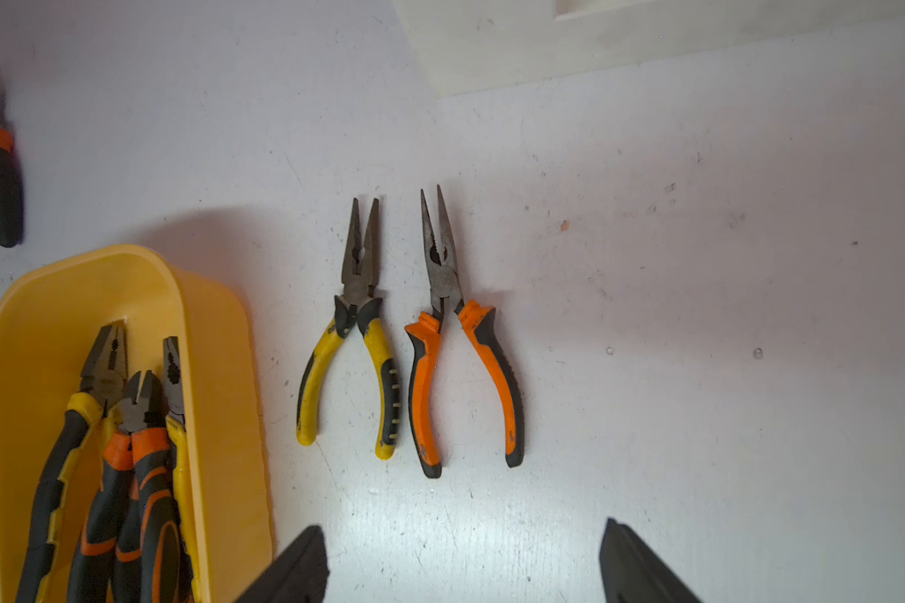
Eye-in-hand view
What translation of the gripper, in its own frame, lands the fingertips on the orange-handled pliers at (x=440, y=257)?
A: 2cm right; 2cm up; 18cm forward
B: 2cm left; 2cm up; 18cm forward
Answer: B
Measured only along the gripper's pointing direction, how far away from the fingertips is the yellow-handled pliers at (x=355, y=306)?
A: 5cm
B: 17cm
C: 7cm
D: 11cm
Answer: B
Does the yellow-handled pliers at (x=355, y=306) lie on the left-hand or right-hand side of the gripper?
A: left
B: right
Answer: A
